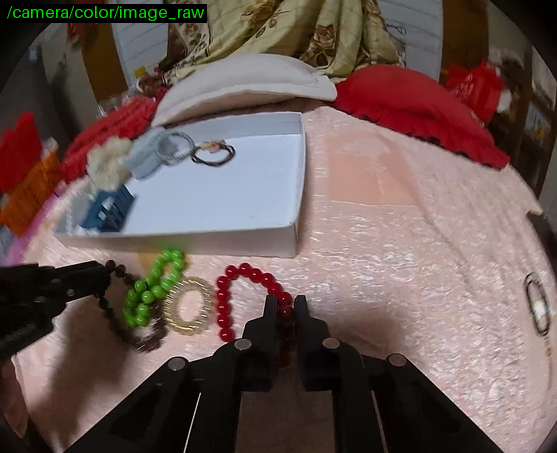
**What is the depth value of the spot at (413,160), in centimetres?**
It's roughly 21.6 cm from the lens.

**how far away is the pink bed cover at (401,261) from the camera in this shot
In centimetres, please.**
Maybe 13.8 cm.

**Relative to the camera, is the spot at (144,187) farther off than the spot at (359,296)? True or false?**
True

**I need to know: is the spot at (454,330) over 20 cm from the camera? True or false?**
False

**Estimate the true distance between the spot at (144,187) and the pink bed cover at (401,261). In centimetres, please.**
approx 29.4 cm

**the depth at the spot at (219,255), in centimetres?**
It's about 15.7 cm away.

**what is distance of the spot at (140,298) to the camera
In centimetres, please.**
13.0 cm from the camera.

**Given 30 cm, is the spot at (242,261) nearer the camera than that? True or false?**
True

